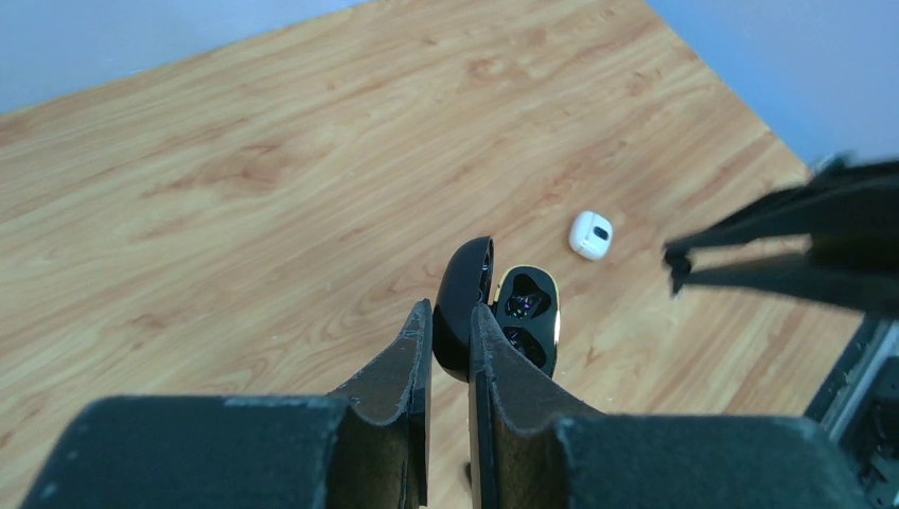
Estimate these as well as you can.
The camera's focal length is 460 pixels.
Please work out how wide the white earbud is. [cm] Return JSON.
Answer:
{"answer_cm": 4.5}
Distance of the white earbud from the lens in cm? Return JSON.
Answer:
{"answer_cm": 50.0}
